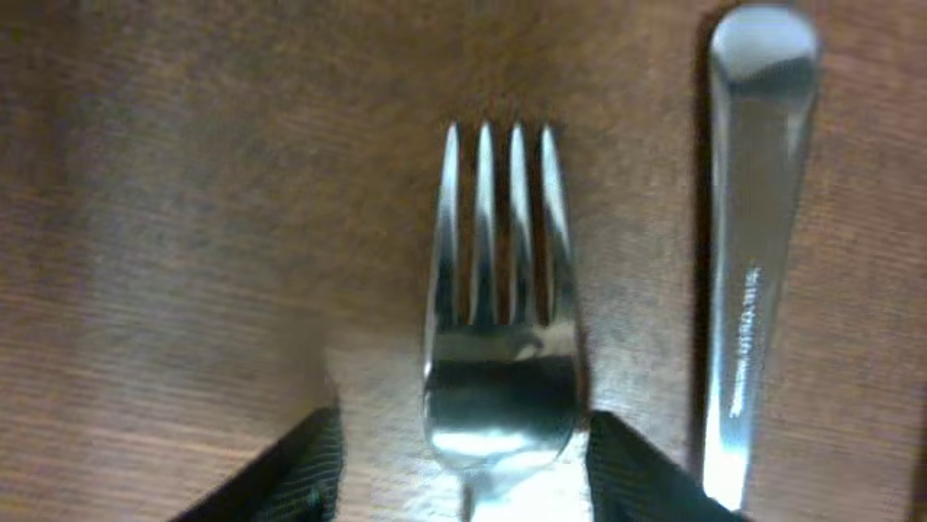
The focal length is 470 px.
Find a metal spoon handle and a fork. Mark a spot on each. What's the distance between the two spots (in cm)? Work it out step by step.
Metal spoon handle: pixel (764, 41), depth ≈ 8.4 cm
Fork: pixel (503, 411), depth ≈ 8.7 cm
Difference across the image ≈ 8.2 cm
Depth difference = 8.7 - 8.4 = 0.3 cm
Straight-line distance = √(difference across the image² + depth difference²) = √(8.2² + 0.3²) = 8.2 cm
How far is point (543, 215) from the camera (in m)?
0.09
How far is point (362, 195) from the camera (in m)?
0.09
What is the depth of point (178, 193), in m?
0.08
